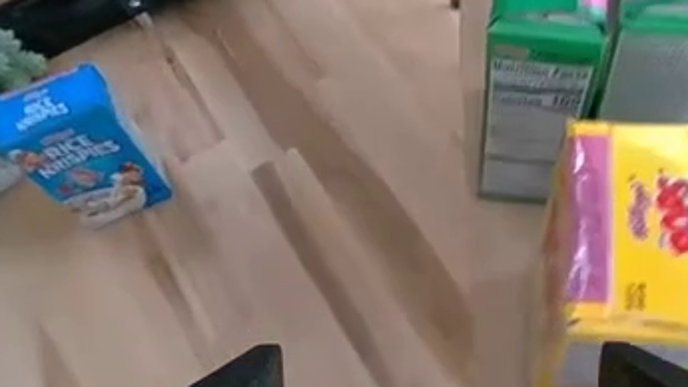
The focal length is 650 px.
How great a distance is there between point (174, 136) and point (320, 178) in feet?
0.46

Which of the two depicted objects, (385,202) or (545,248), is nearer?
(545,248)

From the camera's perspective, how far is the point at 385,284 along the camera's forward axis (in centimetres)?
47.3

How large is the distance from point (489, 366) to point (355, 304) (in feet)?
0.64

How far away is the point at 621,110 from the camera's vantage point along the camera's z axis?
250 mm

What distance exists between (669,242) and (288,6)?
51.4cm

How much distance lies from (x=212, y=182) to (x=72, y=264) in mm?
128

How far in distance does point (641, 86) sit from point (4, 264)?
1.636ft

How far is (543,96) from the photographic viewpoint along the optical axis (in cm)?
24.7

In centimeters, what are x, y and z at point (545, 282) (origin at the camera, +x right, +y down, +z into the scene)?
(7.4, 3.2, 23.0)

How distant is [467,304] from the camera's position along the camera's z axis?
45.4 cm

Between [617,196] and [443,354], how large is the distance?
0.923 feet

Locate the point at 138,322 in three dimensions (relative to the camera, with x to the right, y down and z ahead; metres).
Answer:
(-0.154, 0.098, 0.492)

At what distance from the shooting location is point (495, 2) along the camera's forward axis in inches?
8.95

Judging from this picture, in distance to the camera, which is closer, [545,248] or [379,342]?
[545,248]

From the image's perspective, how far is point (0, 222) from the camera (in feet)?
1.84

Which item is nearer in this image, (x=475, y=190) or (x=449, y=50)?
(x=475, y=190)

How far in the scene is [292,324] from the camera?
470 mm

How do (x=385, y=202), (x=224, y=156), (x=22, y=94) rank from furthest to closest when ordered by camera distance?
1. (x=224, y=156)
2. (x=385, y=202)
3. (x=22, y=94)

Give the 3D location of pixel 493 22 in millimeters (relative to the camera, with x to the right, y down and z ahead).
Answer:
(52, -58, 225)

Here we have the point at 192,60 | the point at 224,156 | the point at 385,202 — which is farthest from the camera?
the point at 192,60

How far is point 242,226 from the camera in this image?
0.52 meters

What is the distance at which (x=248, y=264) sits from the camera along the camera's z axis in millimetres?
501
